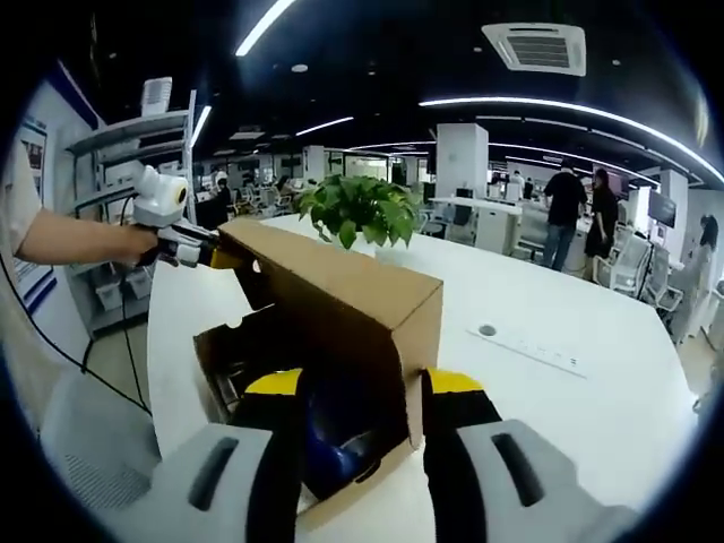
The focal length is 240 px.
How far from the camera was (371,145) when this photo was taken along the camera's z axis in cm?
560.5

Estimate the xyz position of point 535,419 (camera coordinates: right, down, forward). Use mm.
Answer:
(251, 220, 223)

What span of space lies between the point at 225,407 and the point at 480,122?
19.942 ft

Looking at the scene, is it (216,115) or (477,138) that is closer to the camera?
(216,115)

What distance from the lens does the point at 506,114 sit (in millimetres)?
3485

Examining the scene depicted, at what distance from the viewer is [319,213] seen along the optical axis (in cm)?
66.3

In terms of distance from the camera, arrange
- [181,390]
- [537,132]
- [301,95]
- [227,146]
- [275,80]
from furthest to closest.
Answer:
[227,146]
[537,132]
[301,95]
[275,80]
[181,390]

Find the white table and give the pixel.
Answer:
(566, 396)

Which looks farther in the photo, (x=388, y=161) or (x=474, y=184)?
(x=388, y=161)

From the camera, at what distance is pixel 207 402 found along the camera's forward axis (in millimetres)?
264

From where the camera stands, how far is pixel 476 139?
4.300m

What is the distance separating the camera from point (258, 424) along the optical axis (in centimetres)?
6.1

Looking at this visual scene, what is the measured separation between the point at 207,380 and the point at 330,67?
3799mm

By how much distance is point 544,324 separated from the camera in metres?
0.436

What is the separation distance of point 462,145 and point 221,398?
5744 millimetres

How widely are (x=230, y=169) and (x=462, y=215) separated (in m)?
5.912

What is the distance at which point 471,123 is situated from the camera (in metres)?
4.238

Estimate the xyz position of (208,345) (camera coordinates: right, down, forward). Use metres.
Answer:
(-0.234, 0.119, 0.295)
